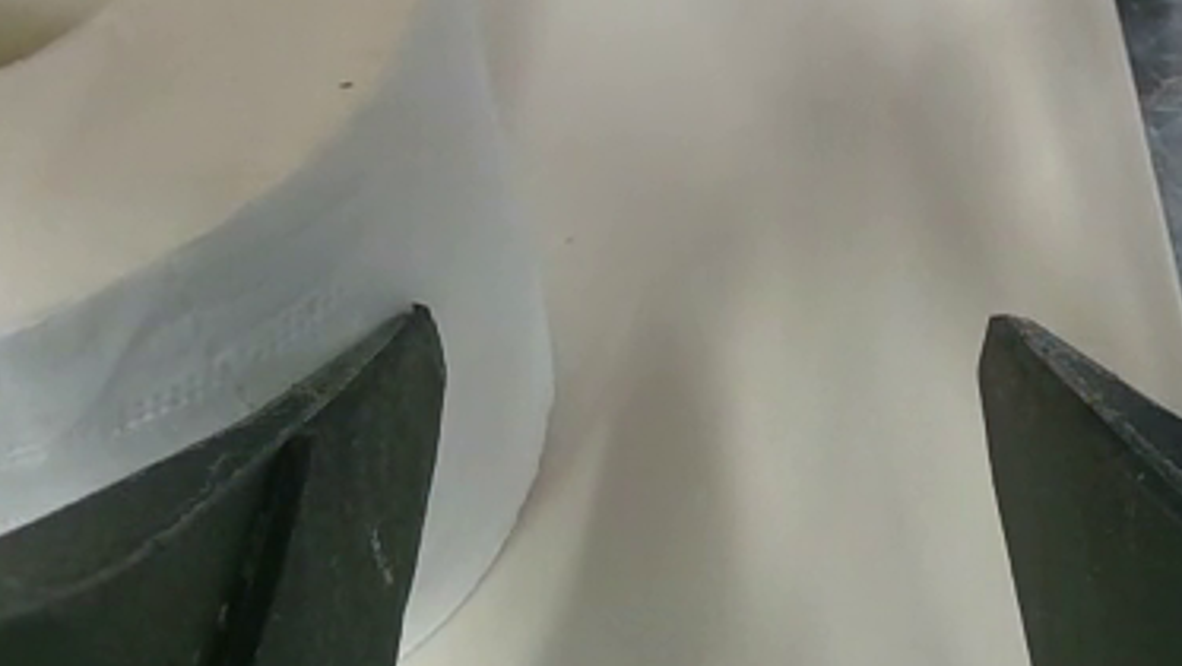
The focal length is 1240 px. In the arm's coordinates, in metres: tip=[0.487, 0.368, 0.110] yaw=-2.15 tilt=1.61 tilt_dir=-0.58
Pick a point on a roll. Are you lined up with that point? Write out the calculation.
Roll: at (109, 109)
Where the gripper would land if it went straight down: (727, 577)
Error right in the picture ≈ -0.058 m
Error up in the picture ≈ 0.003 m
Picture right, in the arm's axes = (cos(yaw), sin(yaw)) = (cos(-2.15), sin(-2.15)) = (-0.547, -0.837)
Picture up, in the arm's axes = (-sin(yaw), cos(yaw)) = (0.837, -0.547)
Move = error right × picture right + error up × picture up = -0.058 × (-0.547, -0.837) + 0.003 × (0.837, -0.547) = (0.034, 0.047) m
Target = tip + move = (0.487, 0.368) + (0.034, 0.047) = (0.521, 0.415) m
Distance to move = √(0.034² + 0.047²) = 0.058 m
Lined up (within 0.02 m)? 0.058 ≥ 0.02, so no
